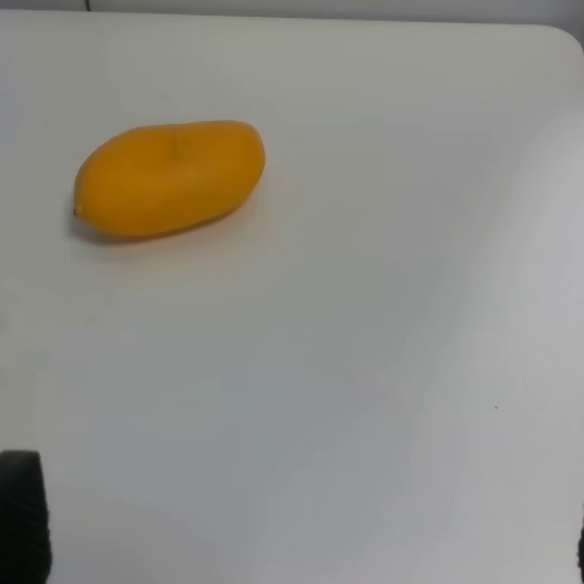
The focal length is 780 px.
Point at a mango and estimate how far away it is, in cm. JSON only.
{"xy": [164, 179], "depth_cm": 46.3}
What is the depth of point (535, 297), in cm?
47.0
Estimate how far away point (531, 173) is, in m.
0.539
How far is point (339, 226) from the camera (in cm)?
50.9
